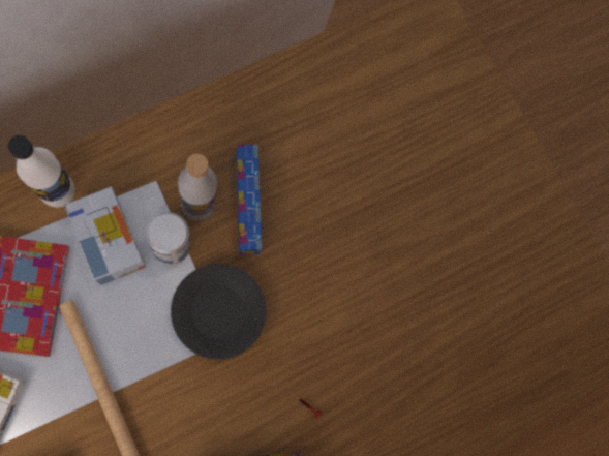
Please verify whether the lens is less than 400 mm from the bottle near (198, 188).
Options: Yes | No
No
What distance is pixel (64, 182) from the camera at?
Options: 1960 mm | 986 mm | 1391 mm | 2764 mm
986 mm
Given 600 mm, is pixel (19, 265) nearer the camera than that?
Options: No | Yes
No
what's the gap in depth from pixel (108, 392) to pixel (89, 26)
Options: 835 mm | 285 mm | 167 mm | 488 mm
285 mm
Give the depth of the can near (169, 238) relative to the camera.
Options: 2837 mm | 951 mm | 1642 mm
951 mm
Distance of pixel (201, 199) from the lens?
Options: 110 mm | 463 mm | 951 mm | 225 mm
951 mm
